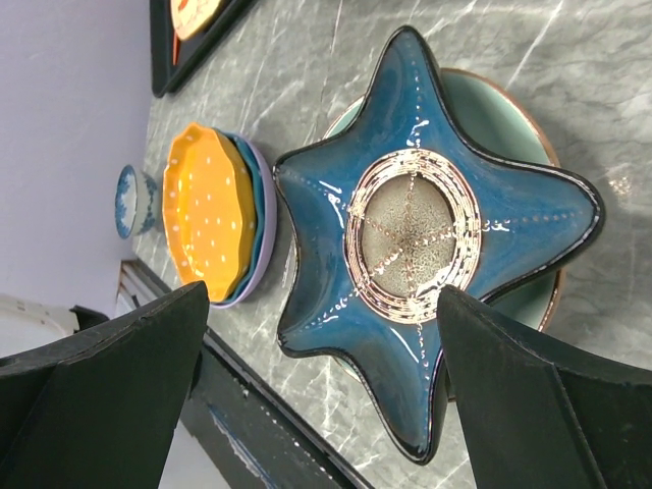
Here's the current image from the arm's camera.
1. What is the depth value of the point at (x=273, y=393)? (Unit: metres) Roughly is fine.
0.42 m, roughly.
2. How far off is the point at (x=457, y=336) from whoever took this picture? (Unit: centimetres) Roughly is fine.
Somewhere near 12 cm.
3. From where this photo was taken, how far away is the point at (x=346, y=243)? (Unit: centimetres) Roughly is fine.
28 cm from the camera.
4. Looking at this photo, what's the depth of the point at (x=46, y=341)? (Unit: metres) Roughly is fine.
About 0.46 m from the camera.
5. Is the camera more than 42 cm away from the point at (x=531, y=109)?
No.
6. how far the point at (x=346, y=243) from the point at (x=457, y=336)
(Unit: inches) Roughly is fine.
Straight line: 6 in.
